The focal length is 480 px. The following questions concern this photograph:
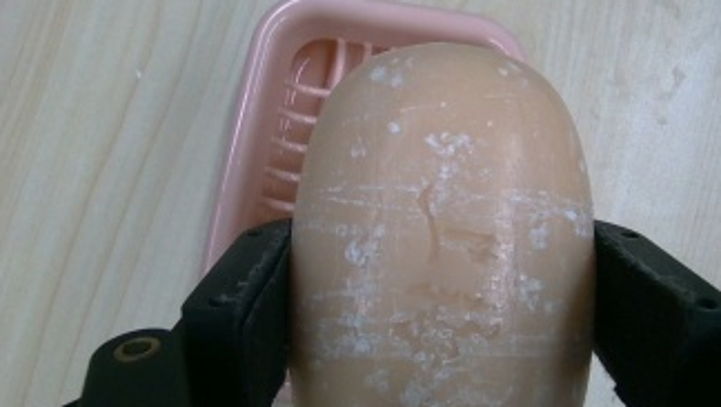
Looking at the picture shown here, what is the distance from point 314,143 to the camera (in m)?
0.09

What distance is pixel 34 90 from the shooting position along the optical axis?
19.2cm

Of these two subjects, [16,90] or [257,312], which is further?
[16,90]

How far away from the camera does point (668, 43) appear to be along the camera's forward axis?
0.17 meters

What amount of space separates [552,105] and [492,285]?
0.116 ft

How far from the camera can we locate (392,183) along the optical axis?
76mm

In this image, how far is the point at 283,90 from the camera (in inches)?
6.28

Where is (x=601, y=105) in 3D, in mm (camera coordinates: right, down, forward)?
(87, -35, 170)

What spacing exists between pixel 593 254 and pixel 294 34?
0.12 metres

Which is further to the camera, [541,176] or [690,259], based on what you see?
[690,259]

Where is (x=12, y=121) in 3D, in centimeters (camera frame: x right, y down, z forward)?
(-13.1, -3.1, 19.2)

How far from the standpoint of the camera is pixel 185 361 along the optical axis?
6.7cm

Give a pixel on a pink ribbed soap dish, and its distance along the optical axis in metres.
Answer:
(290,98), 0.161 metres

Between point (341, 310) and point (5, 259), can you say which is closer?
point (341, 310)

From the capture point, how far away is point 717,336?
0.203 feet

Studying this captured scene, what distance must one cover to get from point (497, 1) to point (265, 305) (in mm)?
152

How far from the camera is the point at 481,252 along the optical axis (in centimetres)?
7.3

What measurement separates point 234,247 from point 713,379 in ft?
0.25
